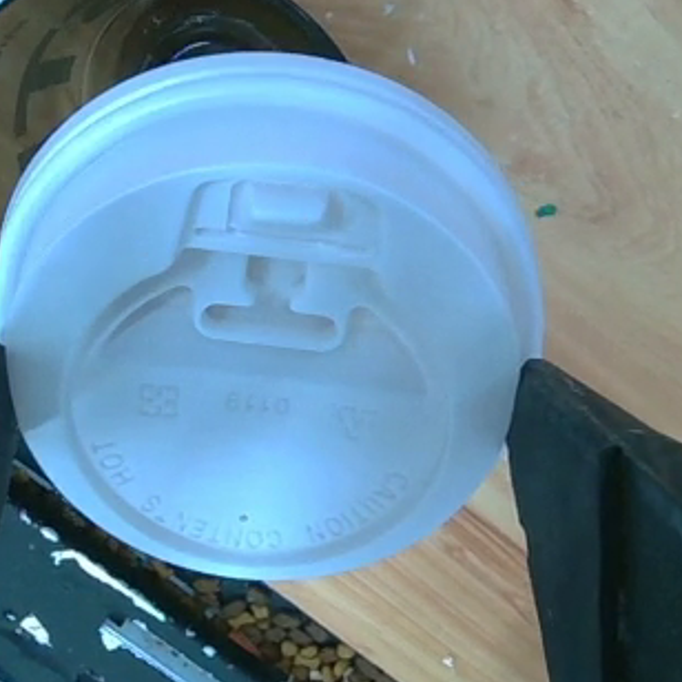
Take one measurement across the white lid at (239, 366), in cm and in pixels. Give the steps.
Actual span ≈ 8.3 cm
Edges: (163, 559), (357, 69)
Span in pixels = sqrt((357 - 163)^2 + (559 - 69)^2) = 527 px
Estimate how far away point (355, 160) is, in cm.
12.7
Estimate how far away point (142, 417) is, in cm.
14.5
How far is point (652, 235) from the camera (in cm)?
27.4
